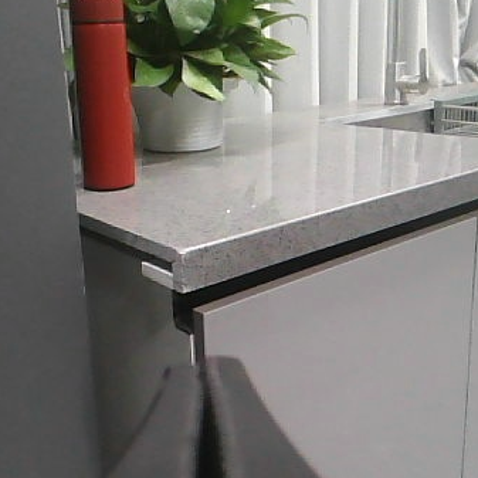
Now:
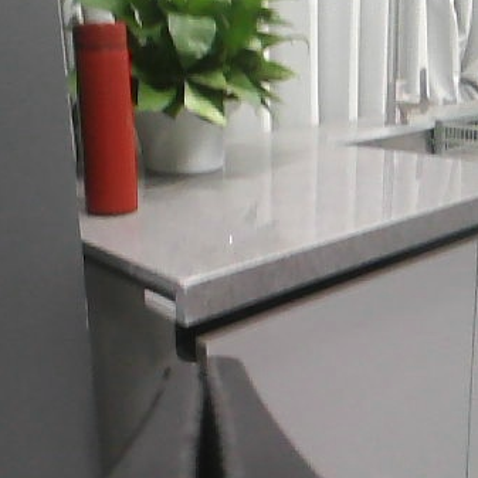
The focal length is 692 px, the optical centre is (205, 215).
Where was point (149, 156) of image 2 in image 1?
[147, 134]
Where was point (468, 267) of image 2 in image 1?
[467, 242]
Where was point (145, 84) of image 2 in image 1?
[143, 61]
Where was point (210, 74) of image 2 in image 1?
[208, 51]
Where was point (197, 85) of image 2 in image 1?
[195, 62]
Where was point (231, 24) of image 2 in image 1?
[230, 1]
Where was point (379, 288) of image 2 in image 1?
[377, 262]
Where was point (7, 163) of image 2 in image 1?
[3, 127]
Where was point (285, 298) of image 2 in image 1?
[284, 271]
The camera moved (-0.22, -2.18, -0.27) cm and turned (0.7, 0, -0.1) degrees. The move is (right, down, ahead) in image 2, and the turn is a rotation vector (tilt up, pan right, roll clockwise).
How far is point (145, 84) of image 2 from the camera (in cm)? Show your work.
In image 1: (143, 61)
Lens distortion: small
Corrected for the turn = (143, 61) rotated by (-0.7, 0, 0.1) degrees = (143, 70)
Parallax in y = 70 - 84 = -14 px
Pixels from centre = 70 - 215 = -145 px
Depth = (focal length * move down - pixels from centre * move ahead) / parallax = (692 * (-2.18) - (-145) * (-0.27)) / (-14) = (-1508.56 - 39.15) / (-14) = -1547.71 / (-14) = 110.6 cm
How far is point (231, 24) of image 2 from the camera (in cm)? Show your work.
In image 1: (230, 1)
Lens distortion: small
Corrected for the turn = (230, 1) rotated by (-0.7, 0, 0.1) degrees = (230, 10)
Parallax in y = 10 - 24 = -14 px
Pixels from centre = 10 - 215 = -205 px
Depth = (focal length * move down - pixels from centre * move ahead) / parallax = (692 * (-2.18) - (-205) * (-0.27)) / (-14) = (-1508.56 - 55.35) / (-14) = -1563.91 / (-14) = 111.7 cm
